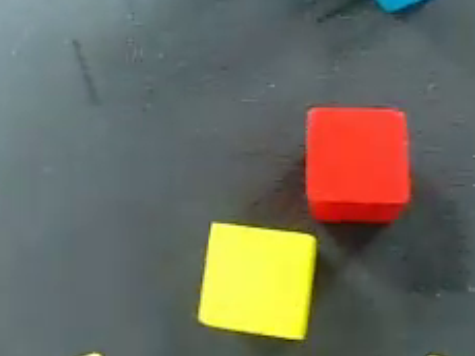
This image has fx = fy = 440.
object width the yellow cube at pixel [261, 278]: 3.4 cm
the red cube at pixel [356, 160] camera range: 13.2 cm
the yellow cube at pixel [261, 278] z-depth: 12.9 cm
